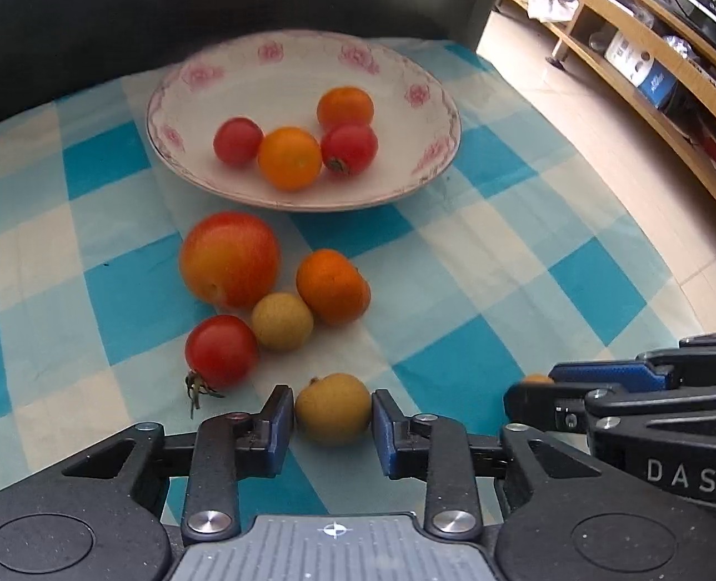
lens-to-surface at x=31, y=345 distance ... 14.9 cm
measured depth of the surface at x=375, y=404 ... 13.5 cm
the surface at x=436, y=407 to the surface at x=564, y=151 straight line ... 22.1 cm
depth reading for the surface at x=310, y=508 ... 14.4 cm
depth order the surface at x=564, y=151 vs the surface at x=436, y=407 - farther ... the surface at x=564, y=151
